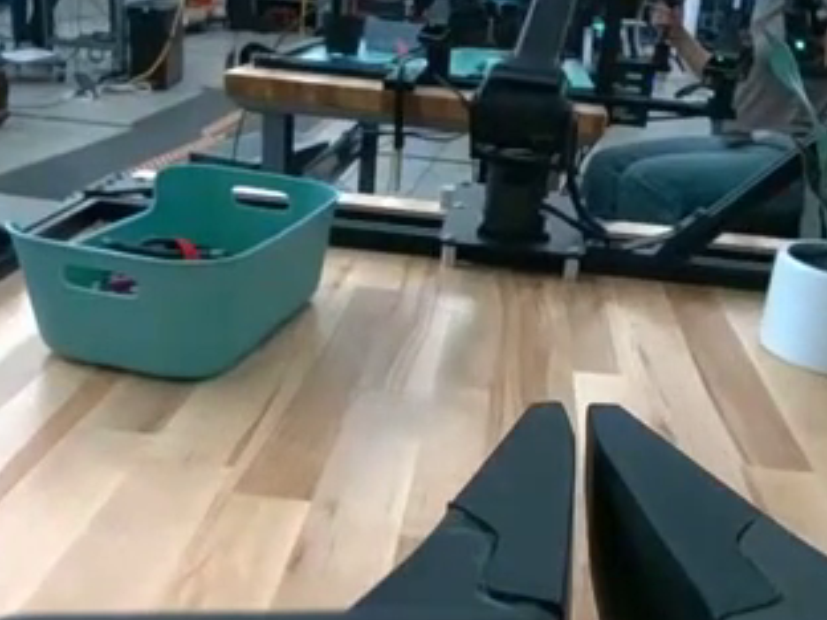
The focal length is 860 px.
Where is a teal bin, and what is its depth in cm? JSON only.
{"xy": [152, 316], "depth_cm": 47.5}
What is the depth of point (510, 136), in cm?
71.3
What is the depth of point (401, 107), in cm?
168.6
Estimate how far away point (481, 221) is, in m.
0.777
